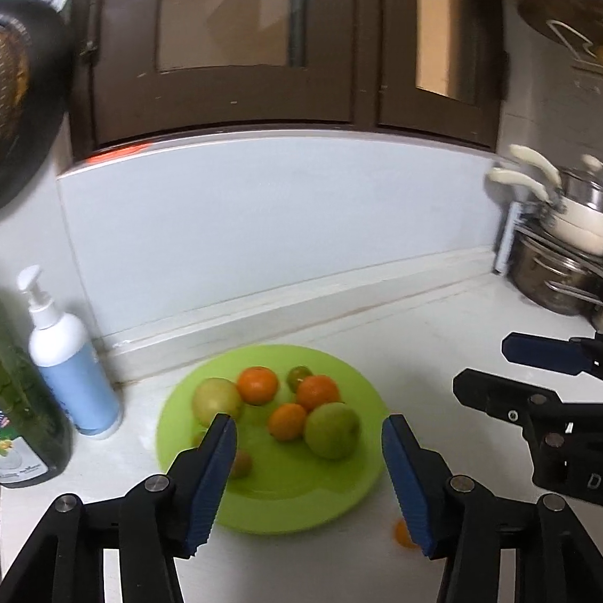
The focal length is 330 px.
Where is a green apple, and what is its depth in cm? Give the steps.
Position in the image: (332, 428)
Edge pixels: (304, 431), (360, 431)
Span in pixels = 360 - 304 = 56 px
Physical span ≈ 4.7 cm
Distance = focal length * physical span / span in pixels = 330 * 4.7 / 56 = 27.7 cm
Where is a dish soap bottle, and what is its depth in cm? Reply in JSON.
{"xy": [62, 352], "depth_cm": 21.6}
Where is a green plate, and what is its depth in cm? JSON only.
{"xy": [293, 491], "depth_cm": 25.0}
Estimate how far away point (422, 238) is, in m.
0.49
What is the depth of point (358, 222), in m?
0.41
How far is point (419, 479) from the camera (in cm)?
7.9
